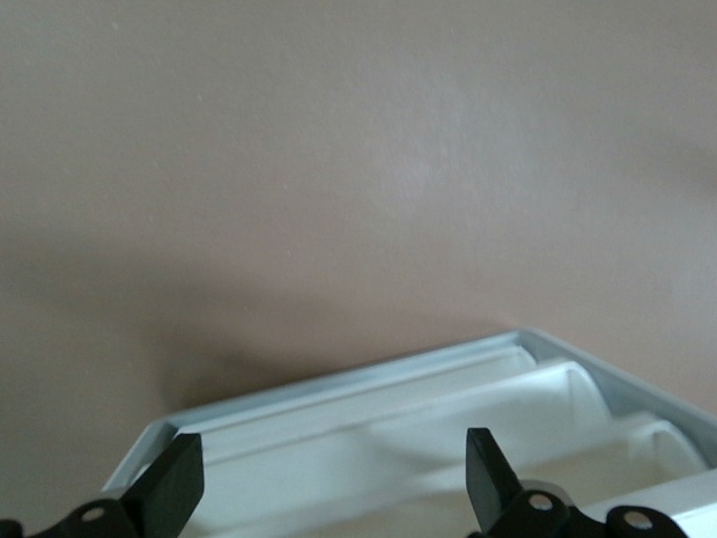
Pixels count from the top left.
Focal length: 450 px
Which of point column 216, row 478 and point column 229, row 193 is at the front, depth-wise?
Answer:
point column 216, row 478
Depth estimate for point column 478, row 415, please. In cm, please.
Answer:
24.2
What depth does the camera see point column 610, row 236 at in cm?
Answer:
33.7
